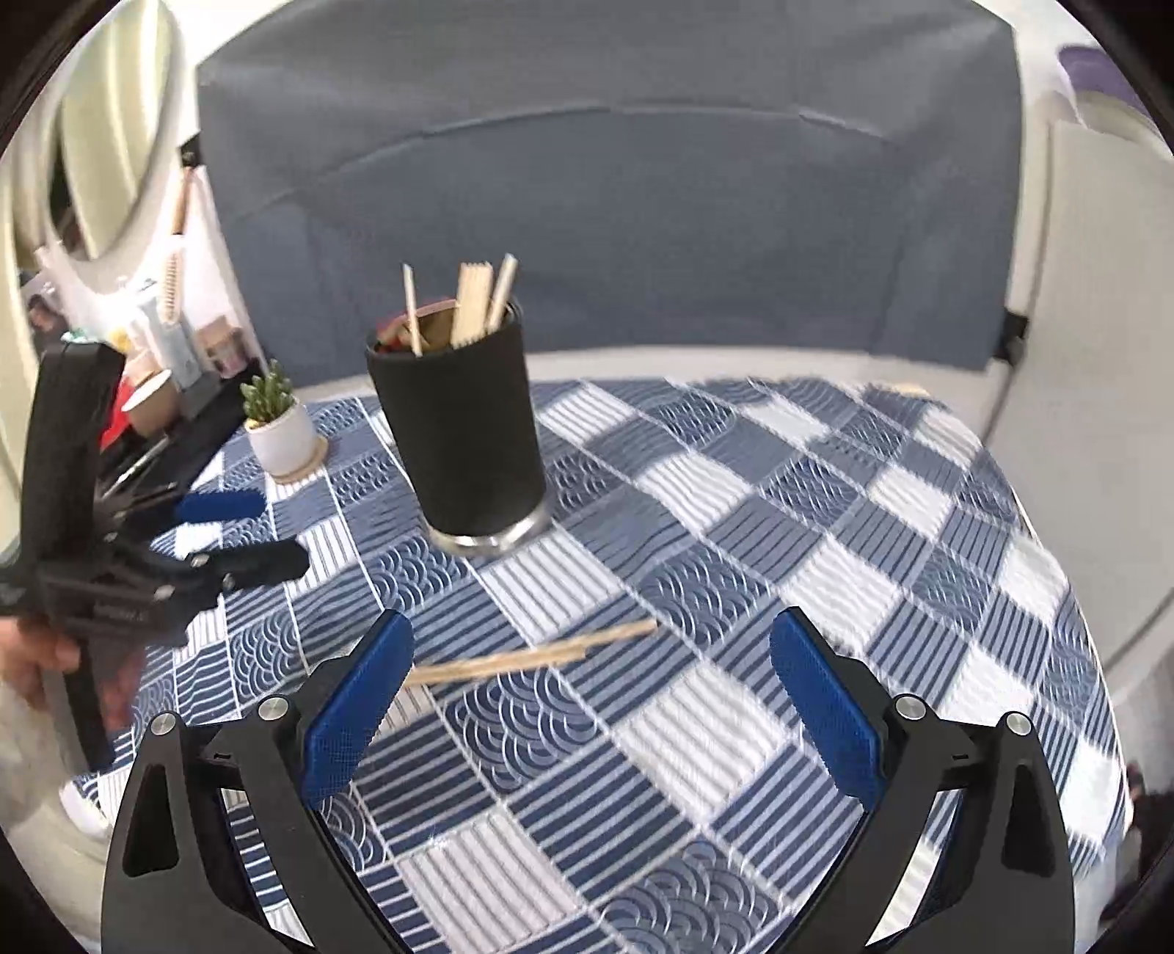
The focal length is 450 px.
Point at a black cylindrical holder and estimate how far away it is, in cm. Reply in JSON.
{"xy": [458, 412], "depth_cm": 26.2}
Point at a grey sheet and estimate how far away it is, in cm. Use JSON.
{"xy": [800, 173], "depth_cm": 37.6}
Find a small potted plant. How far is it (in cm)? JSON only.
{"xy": [279, 428], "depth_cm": 38.8}
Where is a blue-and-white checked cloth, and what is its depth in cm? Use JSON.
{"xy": [642, 796], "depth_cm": 19.6}
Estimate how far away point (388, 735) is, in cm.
22.7
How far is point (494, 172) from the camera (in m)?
0.409
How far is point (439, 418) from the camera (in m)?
0.261
